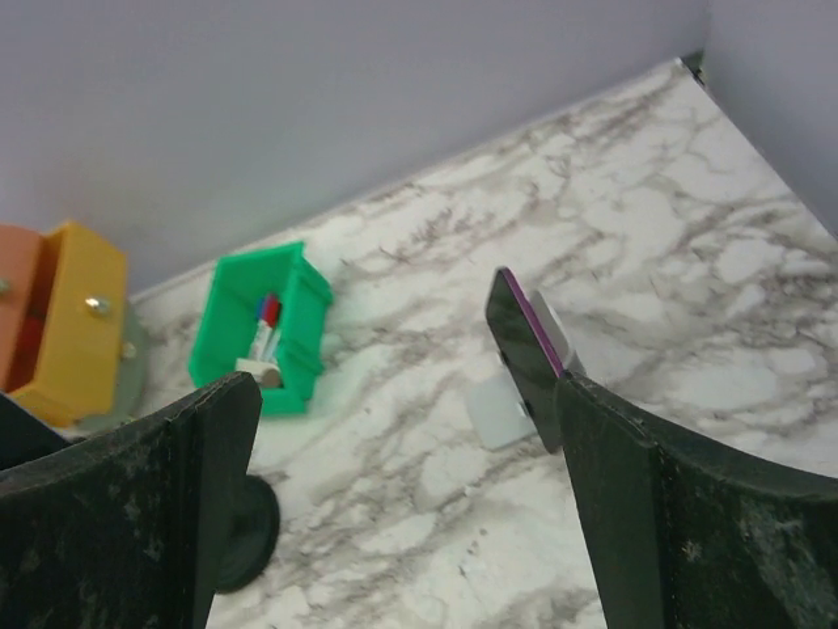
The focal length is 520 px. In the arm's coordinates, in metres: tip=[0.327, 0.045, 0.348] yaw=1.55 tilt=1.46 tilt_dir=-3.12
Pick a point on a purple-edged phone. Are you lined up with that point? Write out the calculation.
Purple-edged phone: pixel (528, 354)
Spot straight below the gripper: (565, 552)
Offset right in the image ~ 0.005 m (measured parallel to the ground, though from here the point appears left of the landing spot)
Offset up in the image ~ 0.130 m
Image right, in the arm's axes = (cos(yaw), sin(yaw)) = (cos(1.55), sin(1.55)) = (0.021, 1.000)
Image up, in the arm's axes = (-sin(yaw), cos(yaw)) = (-1.000, 0.021)
Move = offset right * image right + offset up * image up = 0.005 * (0.021, 1.000) + 0.130 * (-1.000, 0.021) = (-0.130, 0.008) m
Target = tip + move = (0.327, 0.045) + (-0.130, 0.008) = (0.197, 0.053) m
Length of the move = sqrt((-0.130)**2 + 0.008**2) = 0.130 m
Lined up (within 0.02 m)? 0.130 >= 0.02, so no
